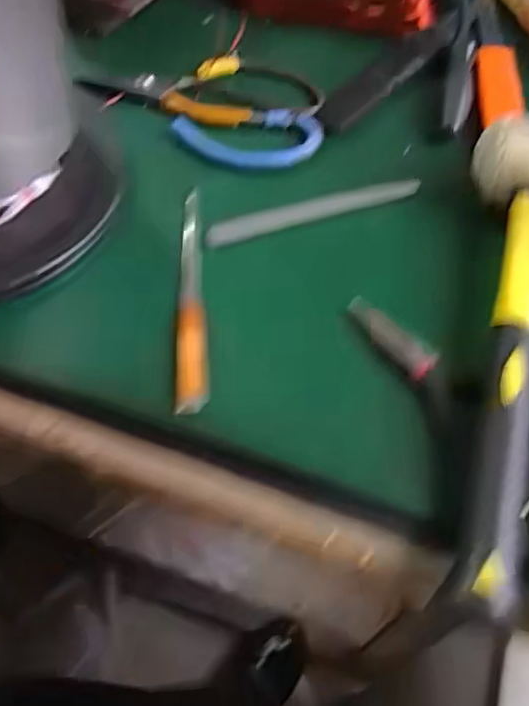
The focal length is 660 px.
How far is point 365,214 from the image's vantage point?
39.3 cm

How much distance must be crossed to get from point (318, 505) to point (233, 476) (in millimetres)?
40

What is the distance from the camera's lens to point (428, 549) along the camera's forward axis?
0.943 ft

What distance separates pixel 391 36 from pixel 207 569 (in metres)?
0.862

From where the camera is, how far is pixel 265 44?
49.9 centimetres

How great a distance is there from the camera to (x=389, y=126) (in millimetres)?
440

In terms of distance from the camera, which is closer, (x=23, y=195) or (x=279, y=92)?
(x=23, y=195)

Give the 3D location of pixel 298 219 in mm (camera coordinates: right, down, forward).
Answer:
(20, -80, 389)

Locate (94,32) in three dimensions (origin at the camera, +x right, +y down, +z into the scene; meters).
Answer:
(-0.130, -0.246, 0.495)

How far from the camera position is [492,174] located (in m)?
0.376

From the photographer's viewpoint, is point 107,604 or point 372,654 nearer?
point 372,654

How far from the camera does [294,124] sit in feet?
1.413

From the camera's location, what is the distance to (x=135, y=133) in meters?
0.427

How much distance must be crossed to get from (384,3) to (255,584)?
2.839 ft

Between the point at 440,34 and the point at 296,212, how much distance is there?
22.9 centimetres

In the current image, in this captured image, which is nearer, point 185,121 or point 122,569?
point 185,121

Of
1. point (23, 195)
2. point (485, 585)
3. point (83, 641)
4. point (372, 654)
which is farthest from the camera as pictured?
point (83, 641)

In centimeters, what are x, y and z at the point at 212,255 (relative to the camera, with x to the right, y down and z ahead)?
(-3.0, -5.6, 37.4)

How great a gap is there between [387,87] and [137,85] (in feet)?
0.565

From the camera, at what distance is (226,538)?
109.6cm

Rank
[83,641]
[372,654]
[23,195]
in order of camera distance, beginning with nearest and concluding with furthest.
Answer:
1. [23,195]
2. [372,654]
3. [83,641]

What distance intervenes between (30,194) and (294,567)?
0.845m

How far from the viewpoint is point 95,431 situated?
0.308 m
